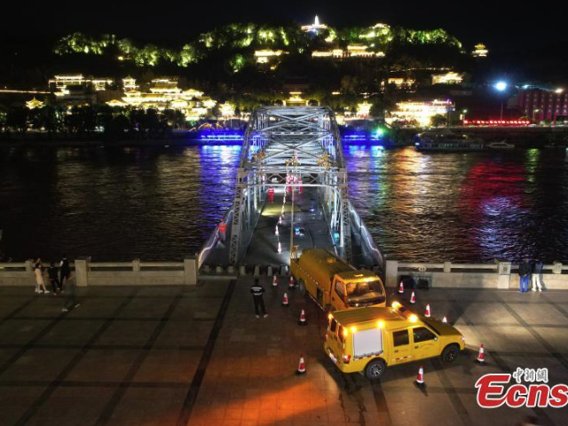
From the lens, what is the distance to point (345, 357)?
1285 cm

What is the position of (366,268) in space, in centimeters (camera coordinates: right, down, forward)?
(373, 250, 2252)

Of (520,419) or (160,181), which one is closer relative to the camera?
(520,419)

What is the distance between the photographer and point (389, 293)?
1976 cm

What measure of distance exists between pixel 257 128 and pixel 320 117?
849cm

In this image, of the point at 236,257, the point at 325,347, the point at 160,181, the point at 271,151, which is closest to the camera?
the point at 325,347

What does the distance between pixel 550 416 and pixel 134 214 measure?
151 ft

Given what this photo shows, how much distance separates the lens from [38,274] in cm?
1895

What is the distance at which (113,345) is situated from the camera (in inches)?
598

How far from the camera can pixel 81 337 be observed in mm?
15702

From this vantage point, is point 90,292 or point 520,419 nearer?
point 520,419

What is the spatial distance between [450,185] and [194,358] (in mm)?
64455

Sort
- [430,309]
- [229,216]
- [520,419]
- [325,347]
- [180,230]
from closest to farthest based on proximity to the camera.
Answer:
[520,419] < [325,347] < [430,309] < [229,216] < [180,230]

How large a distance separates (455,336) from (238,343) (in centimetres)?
640

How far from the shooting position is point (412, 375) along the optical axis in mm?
13584

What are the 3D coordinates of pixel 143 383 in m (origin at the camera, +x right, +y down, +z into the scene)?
(-3.71, 4.50, 13.10)

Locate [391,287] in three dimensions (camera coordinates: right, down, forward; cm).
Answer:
(438, 301, 2034)

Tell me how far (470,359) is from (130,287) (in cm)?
1297

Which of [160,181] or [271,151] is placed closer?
[271,151]

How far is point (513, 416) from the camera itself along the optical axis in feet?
38.6

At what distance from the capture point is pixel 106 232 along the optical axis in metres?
44.7

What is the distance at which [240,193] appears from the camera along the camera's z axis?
89.5 ft

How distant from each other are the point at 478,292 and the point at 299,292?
7.05m
